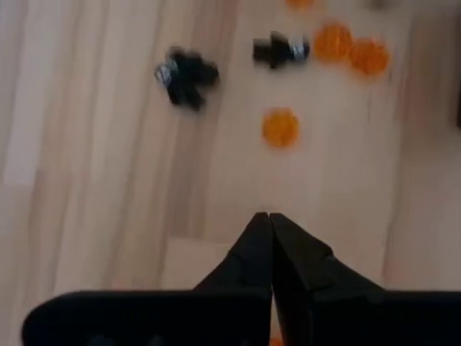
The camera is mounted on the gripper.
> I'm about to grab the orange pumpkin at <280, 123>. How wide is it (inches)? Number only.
0.9
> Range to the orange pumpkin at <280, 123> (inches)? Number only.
7.7
